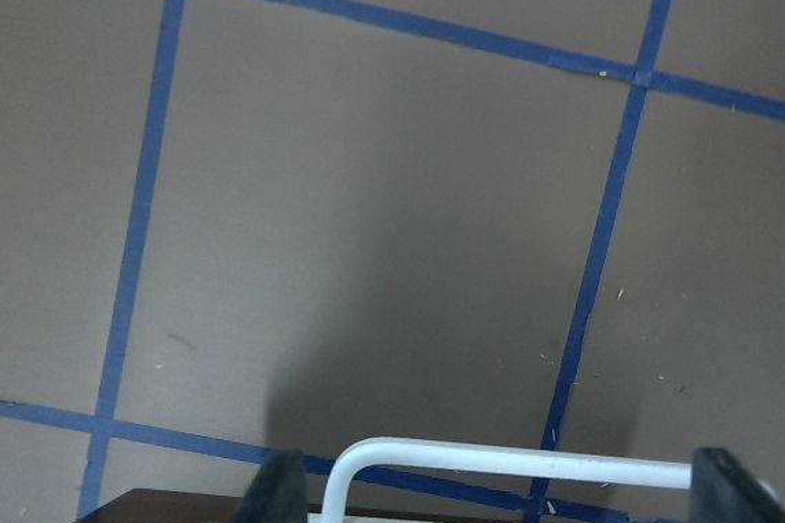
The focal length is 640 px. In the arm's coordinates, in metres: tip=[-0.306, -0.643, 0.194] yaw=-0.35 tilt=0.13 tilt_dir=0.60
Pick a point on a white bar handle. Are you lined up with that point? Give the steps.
White bar handle: at (510, 460)
Spot straight below the gripper: (454, 334)
Offset right in the image ≈ 0.012 m
Offset up in the image ≈ -0.023 m
Image right, in the arm's axes = (cos(yaw), sin(yaw)) = (cos(-0.35), sin(-0.35)) = (0.939, -0.343)
Image up, in the arm's axes = (-sin(yaw), cos(yaw)) = (0.343, 0.939)
Move = offset right × image right + offset up × image up = 0.012 × (0.939, -0.343) + (-0.023) × (0.343, 0.939) = (0.003, -0.026) m
New position = tip + move = (-0.306, -0.643) + (0.003, -0.026) = (-0.303, -0.669) m
Length of the move = √(0.003² + (-0.026)²) = 0.026 m
Lined up (within 0.02 m)? 0.026 ≥ 0.02, so no
